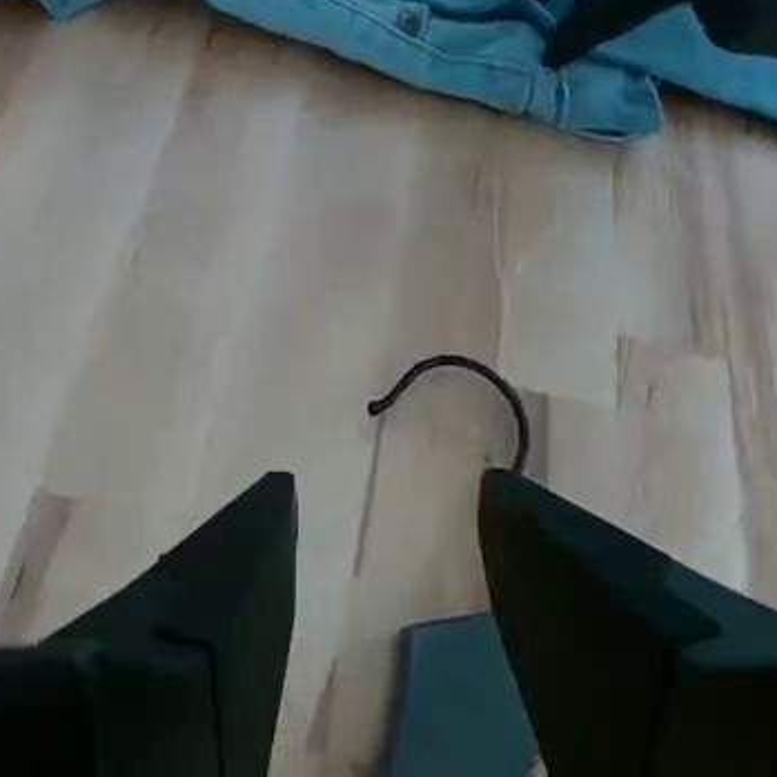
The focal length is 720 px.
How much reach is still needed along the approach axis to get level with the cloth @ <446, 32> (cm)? 20.7 cm forward.
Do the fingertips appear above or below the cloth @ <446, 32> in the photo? The fingertips appear below the cloth @ <446, 32> in the photo.
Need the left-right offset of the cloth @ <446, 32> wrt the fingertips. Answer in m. Looks like 0.033 m right.
